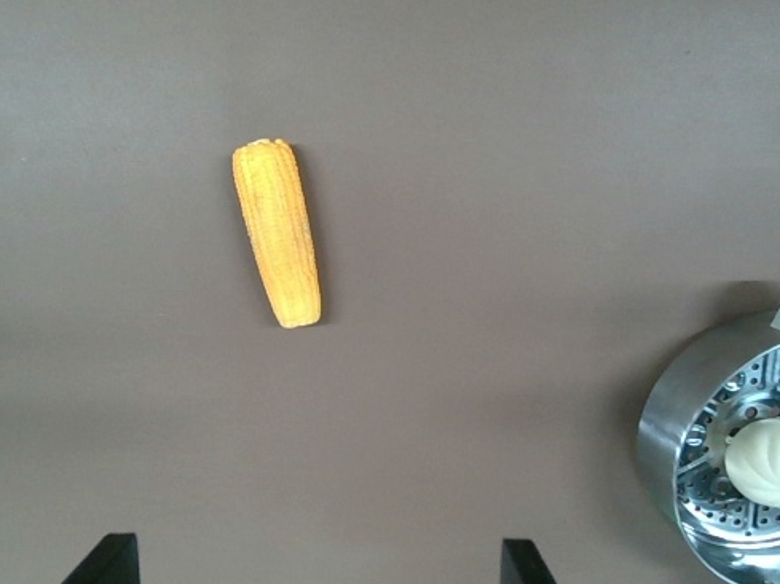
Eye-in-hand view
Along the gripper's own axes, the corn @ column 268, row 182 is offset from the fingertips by 6 cm left, 14 cm up and 34 cm forward.
